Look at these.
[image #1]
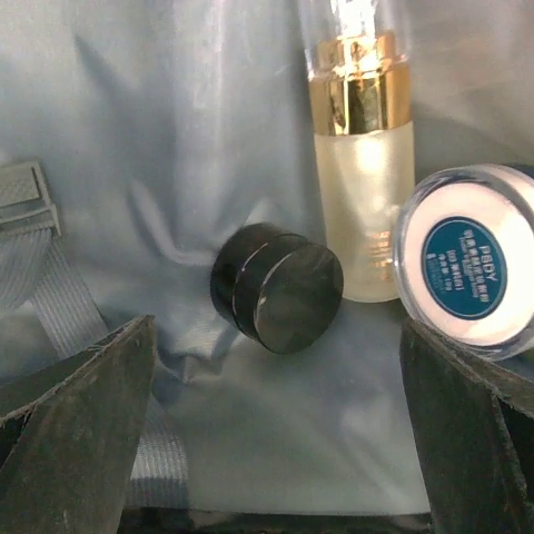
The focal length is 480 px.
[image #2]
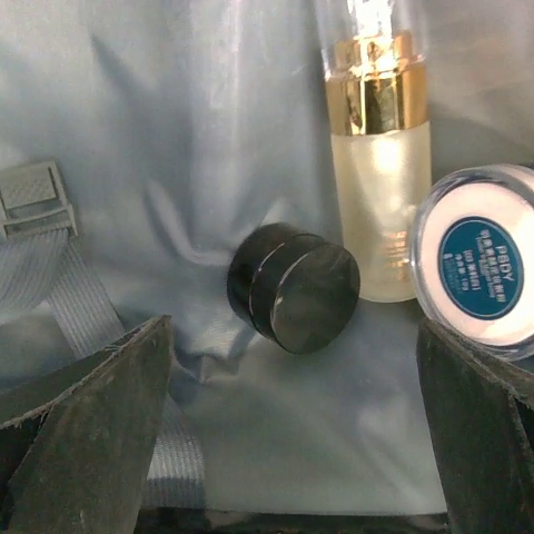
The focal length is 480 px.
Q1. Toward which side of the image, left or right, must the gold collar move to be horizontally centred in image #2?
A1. Left.

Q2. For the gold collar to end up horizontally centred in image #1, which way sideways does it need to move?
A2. Left.

